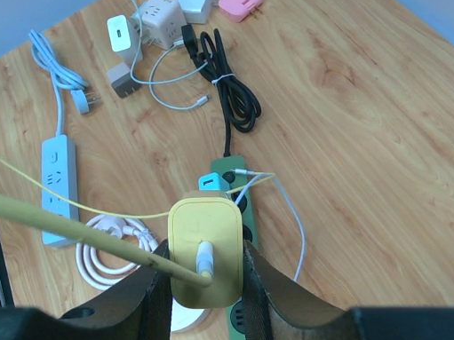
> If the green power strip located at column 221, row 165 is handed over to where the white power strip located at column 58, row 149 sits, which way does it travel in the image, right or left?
Left
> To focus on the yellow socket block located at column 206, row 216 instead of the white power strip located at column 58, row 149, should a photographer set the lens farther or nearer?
Nearer
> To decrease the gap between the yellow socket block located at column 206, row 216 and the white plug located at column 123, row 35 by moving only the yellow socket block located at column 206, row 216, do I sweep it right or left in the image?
Left
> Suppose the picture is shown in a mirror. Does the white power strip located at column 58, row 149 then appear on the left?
No
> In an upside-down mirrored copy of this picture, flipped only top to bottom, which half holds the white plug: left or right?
Left
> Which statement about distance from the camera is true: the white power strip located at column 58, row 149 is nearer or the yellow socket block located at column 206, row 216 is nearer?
The yellow socket block is nearer
